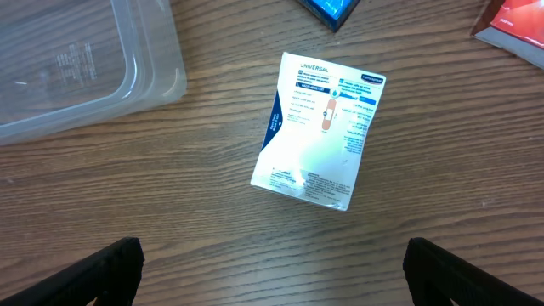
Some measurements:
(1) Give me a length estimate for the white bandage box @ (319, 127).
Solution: 4.2 inches
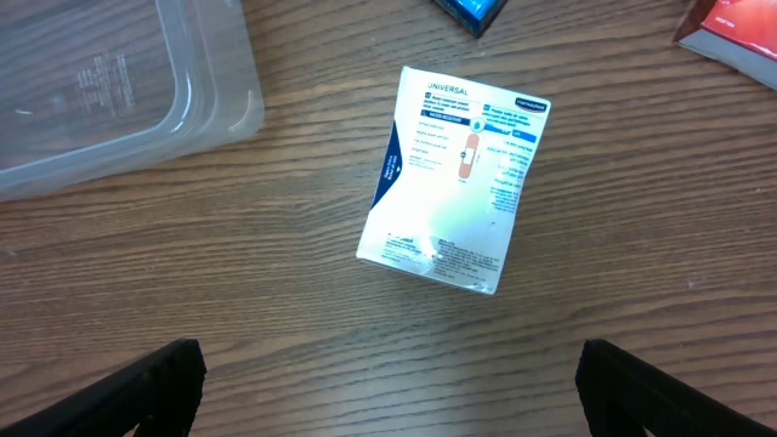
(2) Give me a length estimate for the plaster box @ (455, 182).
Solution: 4.2 inches
